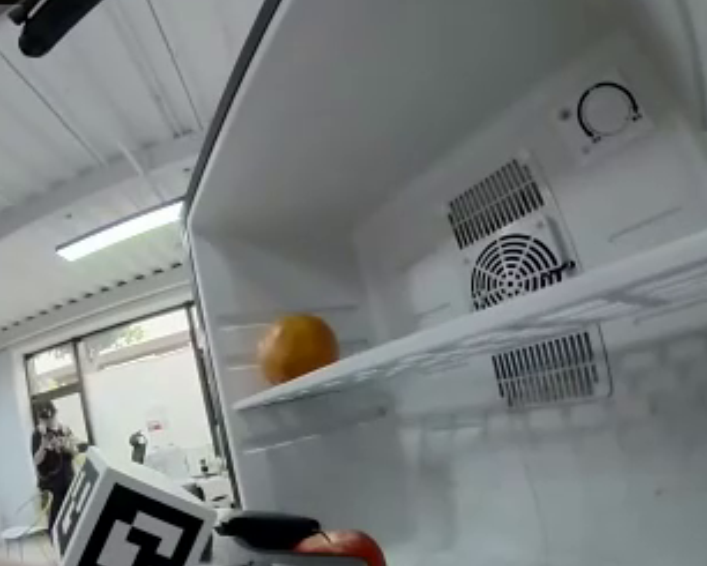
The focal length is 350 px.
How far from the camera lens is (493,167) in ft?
1.061

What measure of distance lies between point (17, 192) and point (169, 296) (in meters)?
1.869

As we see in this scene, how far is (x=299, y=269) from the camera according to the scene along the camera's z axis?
390mm

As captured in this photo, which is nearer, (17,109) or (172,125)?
(17,109)

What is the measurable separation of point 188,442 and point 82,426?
1.295 m

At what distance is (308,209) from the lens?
0.377 meters

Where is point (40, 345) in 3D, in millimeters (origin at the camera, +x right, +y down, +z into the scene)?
(-3527, 497, 2935)

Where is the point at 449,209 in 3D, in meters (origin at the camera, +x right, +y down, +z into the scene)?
(0.092, -0.072, 0.358)

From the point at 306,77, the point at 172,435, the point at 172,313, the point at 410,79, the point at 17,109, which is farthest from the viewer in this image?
the point at 172,313

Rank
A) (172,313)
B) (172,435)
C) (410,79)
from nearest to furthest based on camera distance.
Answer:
(410,79)
(172,435)
(172,313)

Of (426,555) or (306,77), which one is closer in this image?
(306,77)

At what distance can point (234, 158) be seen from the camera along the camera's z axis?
0.279 metres

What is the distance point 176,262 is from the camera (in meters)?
3.549

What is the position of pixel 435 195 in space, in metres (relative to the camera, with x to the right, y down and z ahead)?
(0.082, -0.088, 0.369)

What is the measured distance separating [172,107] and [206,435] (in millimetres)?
2895

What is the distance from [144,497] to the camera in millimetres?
123

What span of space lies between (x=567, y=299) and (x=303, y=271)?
318 millimetres

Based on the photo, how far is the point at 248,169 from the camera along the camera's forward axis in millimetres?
296

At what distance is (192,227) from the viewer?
13.39 inches

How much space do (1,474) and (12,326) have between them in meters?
1.864

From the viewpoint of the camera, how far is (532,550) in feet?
0.838

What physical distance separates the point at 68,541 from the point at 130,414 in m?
3.778

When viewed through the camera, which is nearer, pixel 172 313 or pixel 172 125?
pixel 172 125
